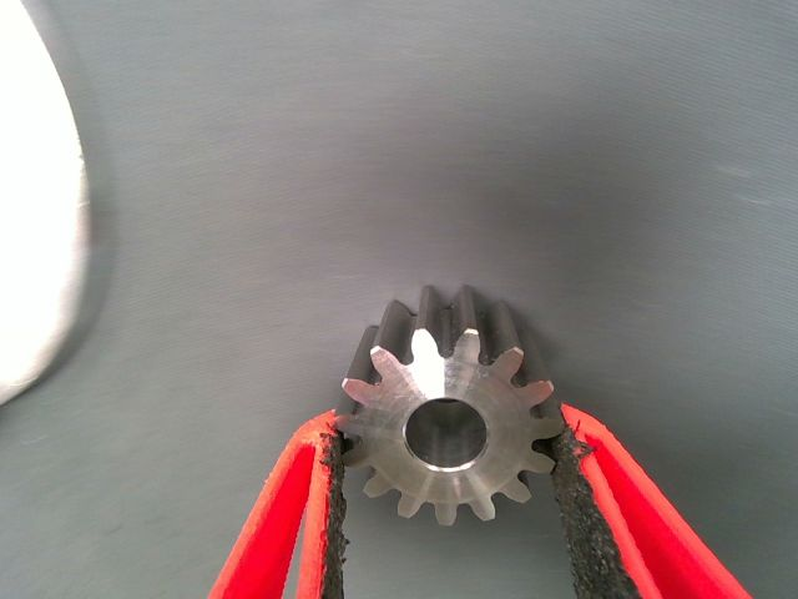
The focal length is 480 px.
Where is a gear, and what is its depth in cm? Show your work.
Position in the image: (444, 424)
Endpoints: (349, 465), (532, 359)
Apparent span = √((532 − 349)² + (465 − 359)²) = 211 px
Real span ≈ 3.9 cm
Depth = focal length × real span ÷ apparent span = 480 × 3.9 ÷ 211 = 8.9 cm
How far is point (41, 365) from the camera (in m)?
0.12
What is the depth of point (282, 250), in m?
0.11
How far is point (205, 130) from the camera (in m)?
0.10
